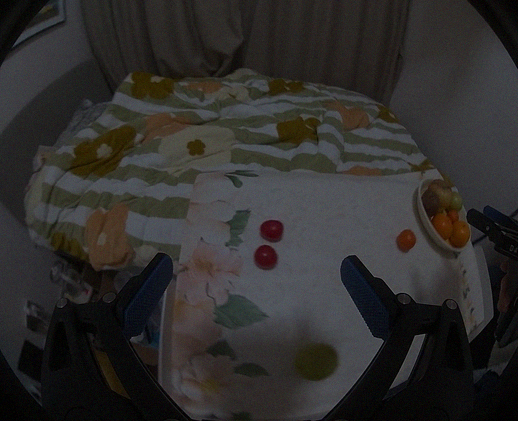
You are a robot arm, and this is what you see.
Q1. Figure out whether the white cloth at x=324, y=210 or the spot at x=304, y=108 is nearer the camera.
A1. That's the white cloth at x=324, y=210.

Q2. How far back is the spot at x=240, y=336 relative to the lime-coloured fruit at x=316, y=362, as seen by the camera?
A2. The spot at x=240, y=336 is 5.3 centimeters farther back.

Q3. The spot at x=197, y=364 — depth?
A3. Estimated at 18.3 centimeters.

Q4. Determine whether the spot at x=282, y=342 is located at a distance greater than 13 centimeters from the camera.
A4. yes

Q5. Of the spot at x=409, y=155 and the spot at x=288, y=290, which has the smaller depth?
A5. That's the spot at x=288, y=290.

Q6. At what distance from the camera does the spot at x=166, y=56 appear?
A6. 91.2 centimeters.

